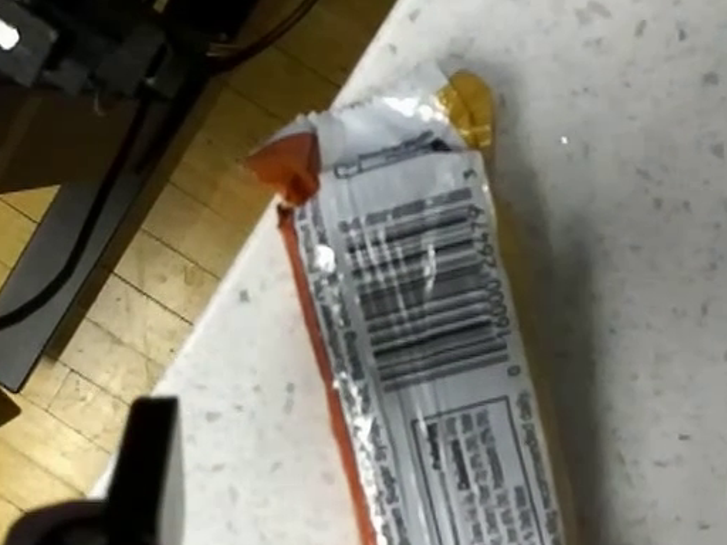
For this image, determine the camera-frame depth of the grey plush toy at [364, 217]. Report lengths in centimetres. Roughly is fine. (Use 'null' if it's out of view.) null
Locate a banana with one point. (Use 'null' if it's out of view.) null
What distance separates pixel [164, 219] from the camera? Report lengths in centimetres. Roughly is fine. It's roughly 114 centimetres from the lens.
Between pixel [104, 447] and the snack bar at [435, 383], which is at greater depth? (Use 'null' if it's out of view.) Pixel [104, 447] is further away.
